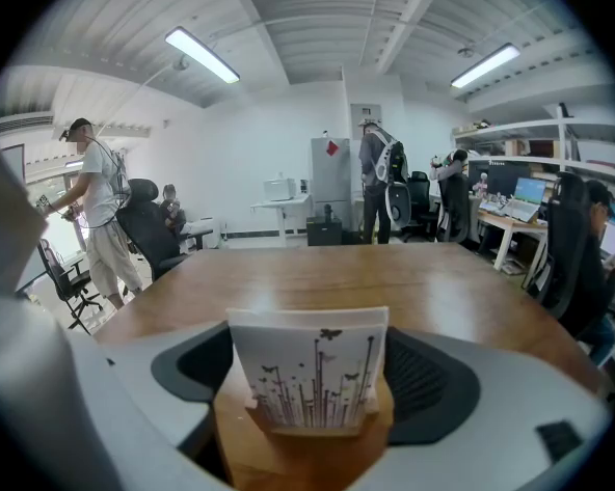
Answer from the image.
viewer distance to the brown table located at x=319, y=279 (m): 0.4
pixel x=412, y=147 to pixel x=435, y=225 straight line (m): 1.4
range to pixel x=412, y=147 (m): 2.1
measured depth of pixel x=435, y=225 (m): 2.3
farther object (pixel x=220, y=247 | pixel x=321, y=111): pixel x=220, y=247
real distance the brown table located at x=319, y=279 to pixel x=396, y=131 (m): 2.8
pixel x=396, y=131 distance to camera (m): 1.9
